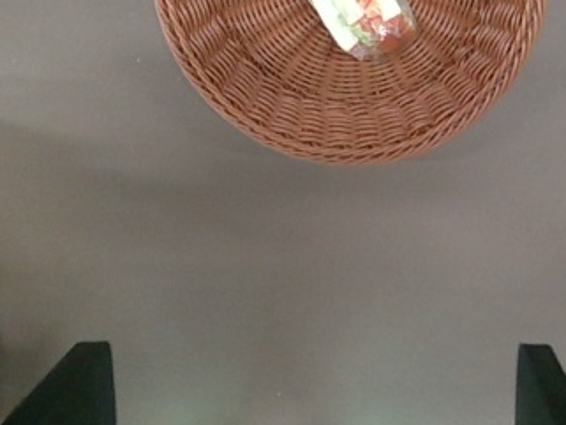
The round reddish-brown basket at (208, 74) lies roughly 16 inches from the fingertips.
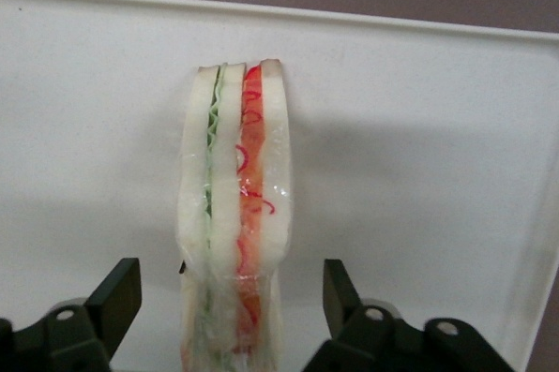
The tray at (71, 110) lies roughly 5 inches from the fingertips.
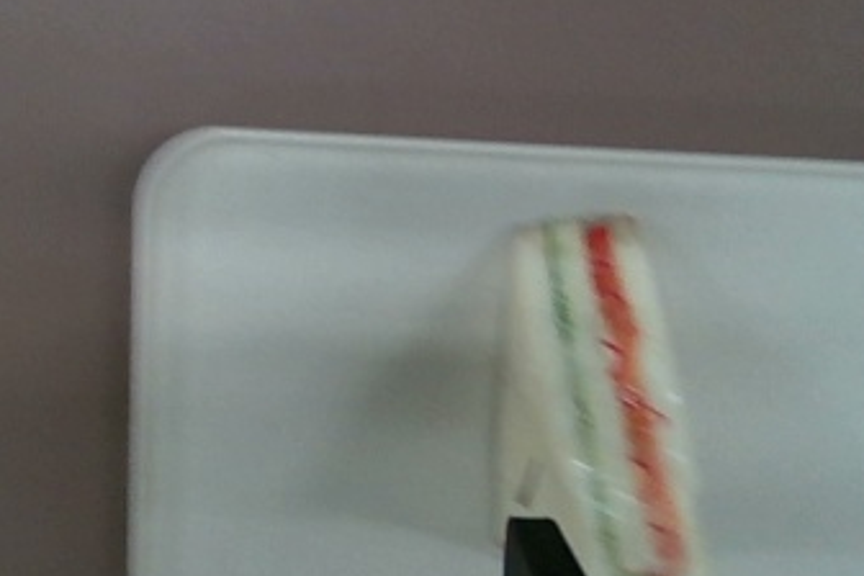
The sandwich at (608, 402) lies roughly 9 inches from the fingertips.
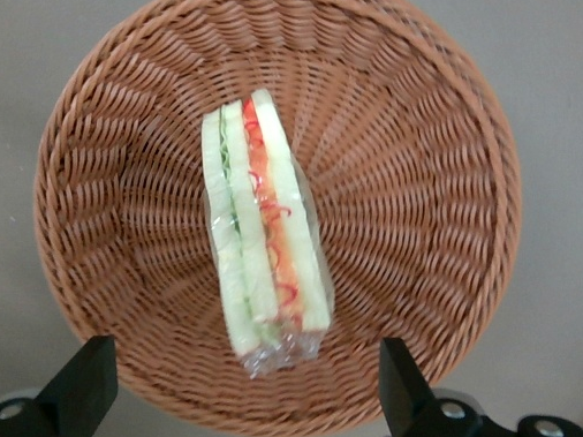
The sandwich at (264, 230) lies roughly 3 inches from the fingertips.
